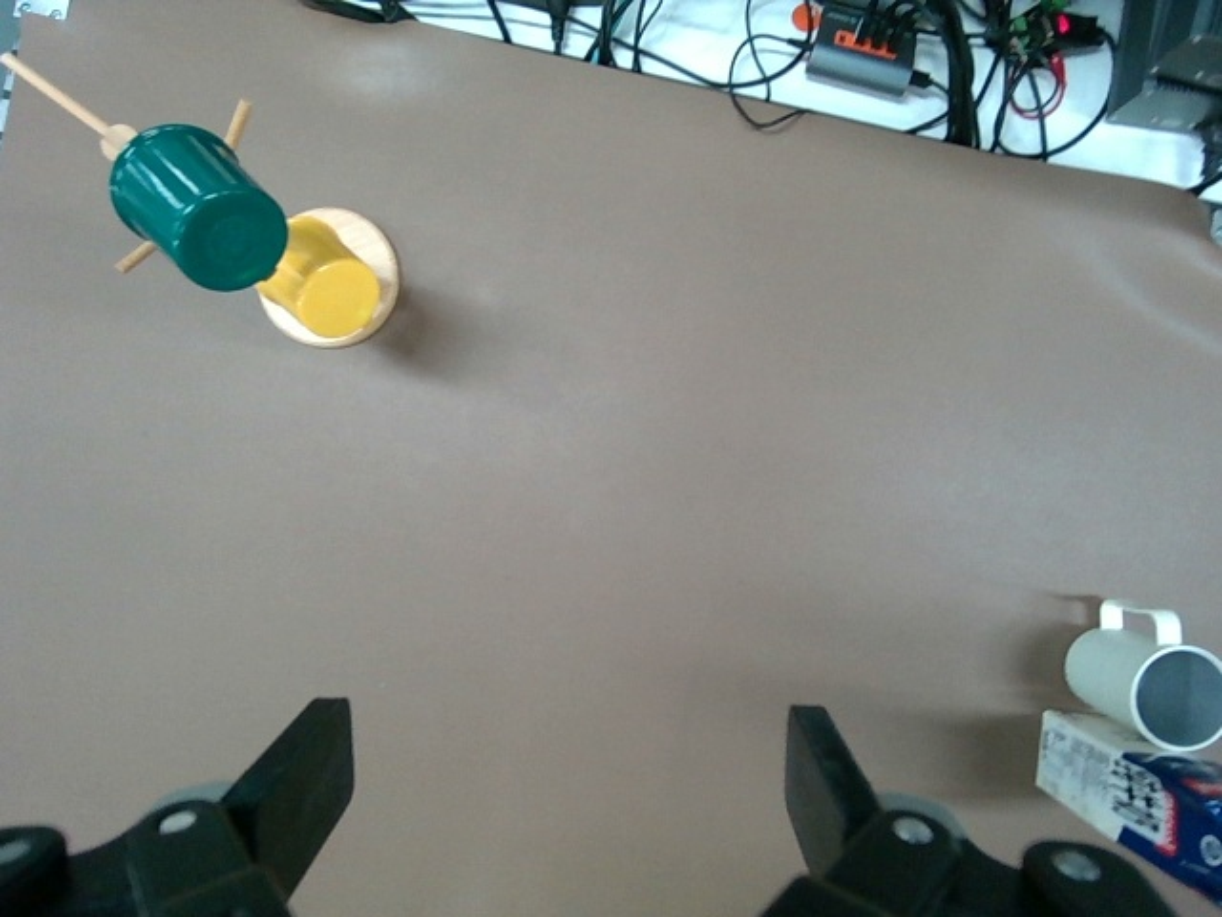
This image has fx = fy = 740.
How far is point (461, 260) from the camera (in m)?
0.698
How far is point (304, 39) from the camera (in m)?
0.702
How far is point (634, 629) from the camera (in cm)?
69.2
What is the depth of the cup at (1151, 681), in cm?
60.6
